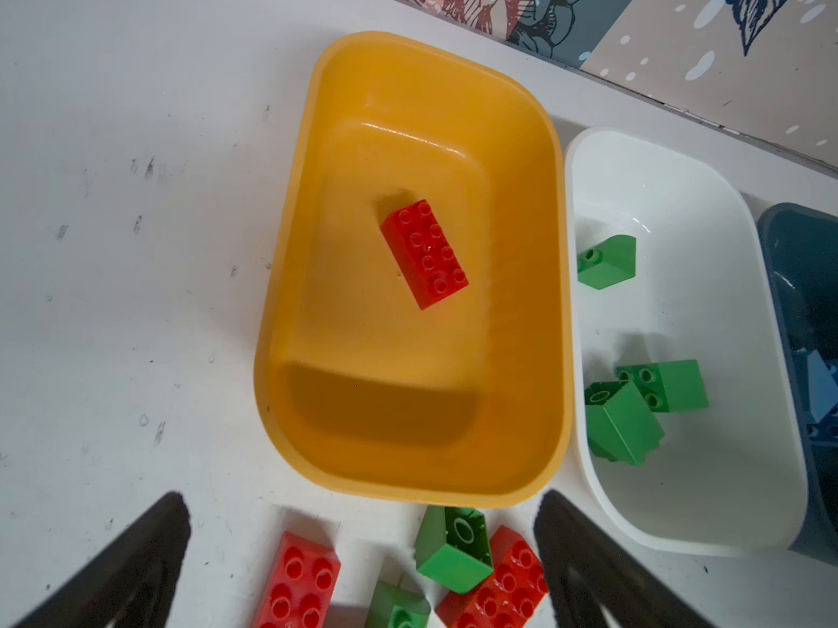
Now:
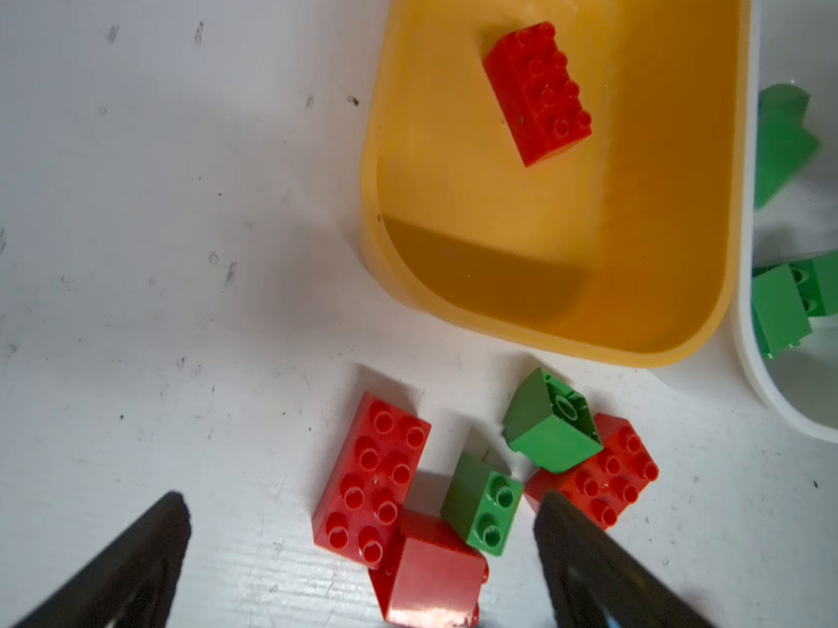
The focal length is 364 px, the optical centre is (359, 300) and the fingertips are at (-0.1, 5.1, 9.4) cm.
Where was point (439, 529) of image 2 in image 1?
out of view
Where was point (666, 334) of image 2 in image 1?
[523, 469]
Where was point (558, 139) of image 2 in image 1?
[439, 294]
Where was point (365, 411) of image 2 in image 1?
[281, 556]
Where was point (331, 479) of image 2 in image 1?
[251, 625]
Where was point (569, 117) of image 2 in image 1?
[446, 275]
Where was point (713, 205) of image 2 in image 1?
[553, 352]
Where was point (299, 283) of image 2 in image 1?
[222, 434]
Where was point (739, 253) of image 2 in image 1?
[573, 394]
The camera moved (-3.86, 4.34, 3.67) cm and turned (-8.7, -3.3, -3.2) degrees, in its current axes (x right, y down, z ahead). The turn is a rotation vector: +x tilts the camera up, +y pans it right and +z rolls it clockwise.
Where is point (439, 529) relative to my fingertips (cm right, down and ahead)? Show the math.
Same point in image 1: out of view, so can't triangulate
Depth ≈ 17.2 cm
Right of the camera ≈ 3.8 cm
Down from the camera ≈ 10.2 cm
From the fingertips = (right, down, depth) − fingertips = (3.8, 10.2, 17.2) − (-0.1, 5.1, 9.4) = (3.9, 5.1, 7.8) cm
Would the fingertips close on that exact spot? no
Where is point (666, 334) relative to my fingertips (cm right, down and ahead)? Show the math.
Same point in image 1: (523, 469)
Lens distortion: small
Corrected for the turn = (523, 469) rotated by (8.7, 3.3, 3.2) degrees = (530, 418)
Disparity in x = 530 − 666 = -136 px
Pixels from centre = 530 − 359 = 171 px
Depth = (focal length × move right − pixels from centre × move ahead) ÷ disparity = (364 × (-3.86) − 171 × 3.67) ÷ (-136) = (-1405.04 − 627.57) ÷ (-136) = -2032.61 ÷ (-136) = 14.9 cm
Right of the camera = (x − centre x) × depth ÷ focal length = (666 − 359) × 14.9 ÷ 364 = 12.6 cm
Down from the camera = (y − centre y) × depth ÷ focal length = (334 − 300) × 14.9 ÷ 364 = 1.4 cm
From the fingertips = (right, down, depth) − fingertips = (12.6, 1.4, 14.9) − (-0.1, 5.1, 9.4) = (12.7, -3.7, 5.5) cm
Would the fingertips close on that exact spot? no
